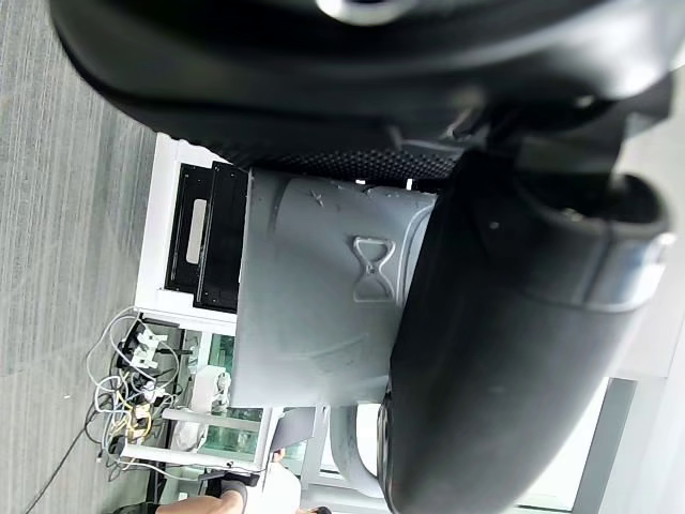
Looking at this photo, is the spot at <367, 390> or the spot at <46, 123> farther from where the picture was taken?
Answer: The spot at <46, 123>
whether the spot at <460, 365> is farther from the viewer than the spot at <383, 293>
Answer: No
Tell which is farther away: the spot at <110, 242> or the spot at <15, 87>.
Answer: The spot at <110, 242>
